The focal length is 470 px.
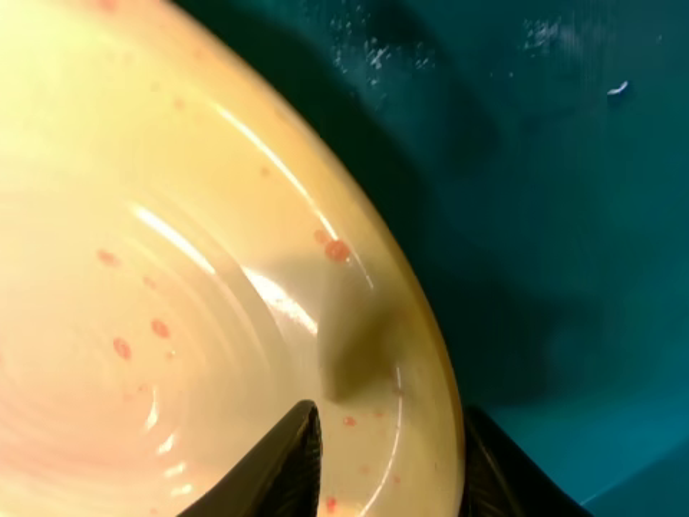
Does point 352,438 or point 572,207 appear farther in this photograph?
point 352,438

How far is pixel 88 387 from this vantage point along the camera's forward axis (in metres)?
0.112

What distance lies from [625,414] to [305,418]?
0.223 ft

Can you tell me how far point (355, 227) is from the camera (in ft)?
0.272

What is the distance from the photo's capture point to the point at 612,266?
82 mm

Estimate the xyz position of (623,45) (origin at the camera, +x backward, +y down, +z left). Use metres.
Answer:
(-0.067, -0.032, -0.042)

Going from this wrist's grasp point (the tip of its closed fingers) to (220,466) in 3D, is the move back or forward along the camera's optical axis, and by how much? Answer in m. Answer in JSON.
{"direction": "forward", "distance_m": 0.020}

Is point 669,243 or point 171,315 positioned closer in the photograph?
point 669,243

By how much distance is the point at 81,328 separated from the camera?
10.6 cm

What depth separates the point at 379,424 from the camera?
0.097 metres

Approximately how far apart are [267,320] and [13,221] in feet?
0.178

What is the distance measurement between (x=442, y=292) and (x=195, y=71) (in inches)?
2.33

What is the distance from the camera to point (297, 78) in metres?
0.079

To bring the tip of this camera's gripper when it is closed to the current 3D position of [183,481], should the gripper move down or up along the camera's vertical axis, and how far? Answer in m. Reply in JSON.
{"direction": "down", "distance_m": 0.021}

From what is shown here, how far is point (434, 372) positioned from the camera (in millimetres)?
90

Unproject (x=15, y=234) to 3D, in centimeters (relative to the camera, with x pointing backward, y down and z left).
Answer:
(-9.9, -0.5, 6.6)

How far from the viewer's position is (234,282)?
93 mm

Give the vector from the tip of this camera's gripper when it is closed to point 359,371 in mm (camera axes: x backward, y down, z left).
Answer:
(1, -12, 5)

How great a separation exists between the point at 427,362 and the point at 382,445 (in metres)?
0.024

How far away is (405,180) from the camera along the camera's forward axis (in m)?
0.083

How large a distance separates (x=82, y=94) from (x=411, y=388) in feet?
0.264

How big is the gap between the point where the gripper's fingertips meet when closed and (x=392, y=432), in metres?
0.004

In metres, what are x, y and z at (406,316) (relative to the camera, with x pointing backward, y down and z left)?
(-0.087, 0.011, -0.012)

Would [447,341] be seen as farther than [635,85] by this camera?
Yes

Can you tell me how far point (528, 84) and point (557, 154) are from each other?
0.013 metres
